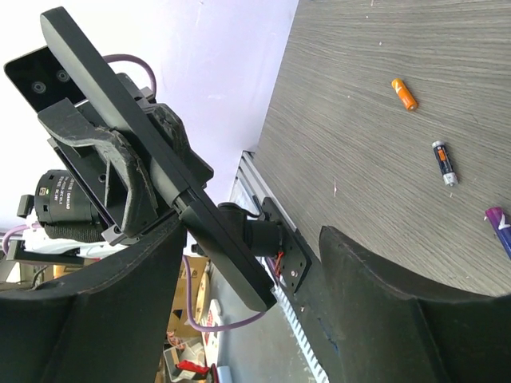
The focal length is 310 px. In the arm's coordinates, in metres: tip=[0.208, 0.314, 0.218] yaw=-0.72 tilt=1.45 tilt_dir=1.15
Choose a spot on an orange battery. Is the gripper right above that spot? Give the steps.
Orange battery: pixel (405, 93)
Where the gripper would land: (250, 228)
Error right in the image ≈ -0.045 m (measured parallel to the ground, though from here the point appears right of the landing spot)
Error up in the image ≈ 0.172 m
Image right, in the arm's axes = (cos(yaw), sin(yaw)) = (cos(-0.72), sin(-0.72)) = (0.752, -0.659)
Image up, in the arm's axes = (-sin(yaw), cos(yaw)) = (0.659, 0.752)
Move = error right · image right + error up · image up = -0.045 · (0.752, -0.659) + 0.172 · (0.659, 0.752) = (0.080, 0.159) m
Goal = tip + move = (0.208, 0.314) + (0.080, 0.159) = (0.288, 0.473) m
Length of the move = √(0.080² + 0.159²) = 0.178 m
Lined up (within 0.02 m)? 0.178 ≥ 0.02, so no
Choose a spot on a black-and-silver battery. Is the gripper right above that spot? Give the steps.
Black-and-silver battery: pixel (444, 163)
Where the gripper would land: (250, 228)
Error right in the image ≈ -0.024 m (measured parallel to the ground, though from here the point appears right of the landing spot)
Error up in the image ≈ 0.084 m
Image right, in the arm's axes = (cos(yaw), sin(yaw)) = (cos(-0.72), sin(-0.72)) = (0.752, -0.659)
Image up, in the arm's axes = (-sin(yaw), cos(yaw)) = (0.659, 0.752)
Move = error right · image right + error up · image up = -0.024 · (0.752, -0.659) + 0.084 · (0.659, 0.752) = (0.037, 0.079) m
Goal = tip + move = (0.208, 0.314) + (0.037, 0.079) = (0.245, 0.393) m
Length of the move = √(0.037² + 0.079²) = 0.087 m
Lined up (within 0.02 m)? 0.087 ≥ 0.02, so no
